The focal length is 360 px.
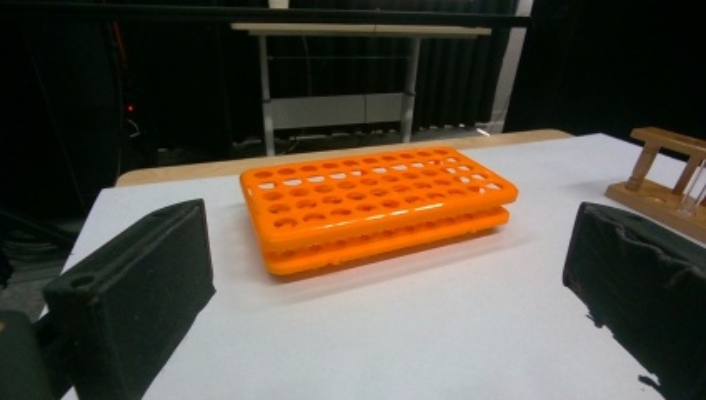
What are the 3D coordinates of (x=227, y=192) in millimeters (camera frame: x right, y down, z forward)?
(-144, -9, 413)

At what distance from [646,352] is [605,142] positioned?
2.269 feet

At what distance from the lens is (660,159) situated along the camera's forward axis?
561 mm

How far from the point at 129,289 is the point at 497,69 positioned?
284.1 cm

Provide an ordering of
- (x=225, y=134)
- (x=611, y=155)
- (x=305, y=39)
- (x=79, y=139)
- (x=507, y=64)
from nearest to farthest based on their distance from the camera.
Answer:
1. (x=611, y=155)
2. (x=79, y=139)
3. (x=225, y=134)
4. (x=305, y=39)
5. (x=507, y=64)

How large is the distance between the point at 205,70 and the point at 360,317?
1581 mm

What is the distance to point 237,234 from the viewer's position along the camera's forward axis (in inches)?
13.48

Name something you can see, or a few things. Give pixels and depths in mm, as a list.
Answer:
- wooden tube rack (641, 167): 412 mm
- orange tube rack (375, 204): 308 mm

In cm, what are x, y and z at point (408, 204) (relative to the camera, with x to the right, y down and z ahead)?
(4.7, 0.3, 31.0)

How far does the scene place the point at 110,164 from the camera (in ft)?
4.271

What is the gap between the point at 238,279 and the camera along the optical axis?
0.943ft

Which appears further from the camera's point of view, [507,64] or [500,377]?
[507,64]

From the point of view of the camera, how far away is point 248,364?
0.727 ft

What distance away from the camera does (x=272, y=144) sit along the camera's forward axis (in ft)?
5.870

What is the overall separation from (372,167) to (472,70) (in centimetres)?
242.2

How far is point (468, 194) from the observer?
329mm

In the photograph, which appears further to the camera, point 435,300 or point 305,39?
point 305,39

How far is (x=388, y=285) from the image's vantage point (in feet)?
0.944
